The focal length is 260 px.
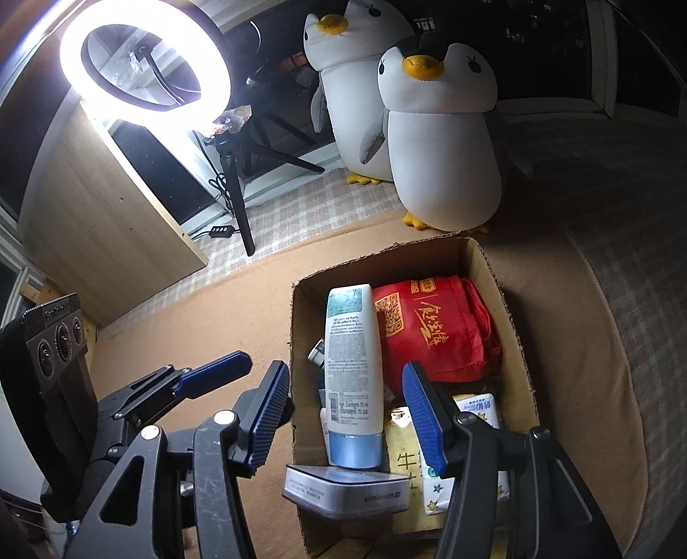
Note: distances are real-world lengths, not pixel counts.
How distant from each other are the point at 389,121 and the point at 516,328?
0.729ft

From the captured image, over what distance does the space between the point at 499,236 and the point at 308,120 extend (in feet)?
1.190

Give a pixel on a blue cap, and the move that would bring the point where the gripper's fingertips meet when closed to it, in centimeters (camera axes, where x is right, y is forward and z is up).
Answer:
[356, 451], offset (0.7, 4.2, -7.6)

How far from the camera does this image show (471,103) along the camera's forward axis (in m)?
0.144

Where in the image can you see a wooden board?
(103, 224)

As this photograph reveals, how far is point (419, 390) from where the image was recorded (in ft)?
0.310

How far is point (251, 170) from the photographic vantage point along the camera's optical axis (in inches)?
18.09

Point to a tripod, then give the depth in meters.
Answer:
(237, 193), 0.346 meters

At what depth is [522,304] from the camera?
215 mm

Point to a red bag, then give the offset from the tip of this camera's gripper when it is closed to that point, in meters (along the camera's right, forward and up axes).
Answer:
(434, 331), offset (0.063, 0.054, 0.012)

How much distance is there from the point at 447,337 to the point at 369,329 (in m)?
0.057

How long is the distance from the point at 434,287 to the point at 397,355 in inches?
2.64

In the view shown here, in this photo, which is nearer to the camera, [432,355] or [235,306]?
[432,355]

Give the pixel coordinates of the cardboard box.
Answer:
[499, 313]

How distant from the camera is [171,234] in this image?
1.234 ft

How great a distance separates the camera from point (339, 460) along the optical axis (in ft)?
0.574

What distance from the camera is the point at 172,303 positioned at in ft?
1.432

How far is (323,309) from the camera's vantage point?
0.916ft

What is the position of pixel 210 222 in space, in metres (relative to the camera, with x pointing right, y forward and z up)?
(-0.290, 0.501, 0.160)

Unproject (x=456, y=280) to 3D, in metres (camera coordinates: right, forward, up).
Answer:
(0.097, 0.217, 0.015)

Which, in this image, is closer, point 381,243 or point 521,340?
point 521,340

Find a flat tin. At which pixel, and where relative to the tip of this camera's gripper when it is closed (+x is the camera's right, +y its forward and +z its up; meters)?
(344, 490), offset (-0.002, -0.016, -0.065)

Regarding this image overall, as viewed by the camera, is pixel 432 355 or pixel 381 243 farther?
pixel 381 243
